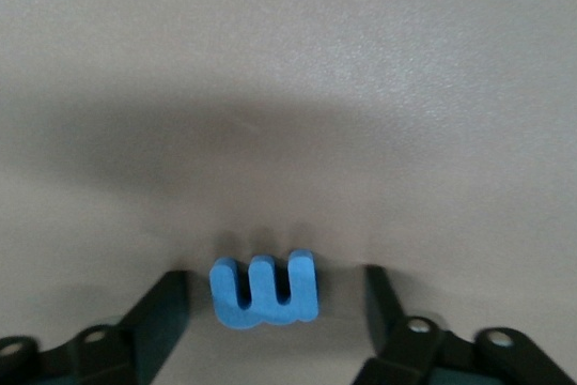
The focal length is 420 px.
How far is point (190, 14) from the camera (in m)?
0.138
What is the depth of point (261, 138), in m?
0.142
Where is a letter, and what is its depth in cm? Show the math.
Position in the image: (266, 292)
Edges: (212, 296), (318, 284)
Span in pixels = √((318 - 212)² + (296 - 284)²) = 107 px
Actual span ≈ 3.6 cm
Distance from the camera = focal length · actual span / span in pixels = 420 · 3.6 / 107 = 14.1 cm
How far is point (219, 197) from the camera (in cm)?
14.3
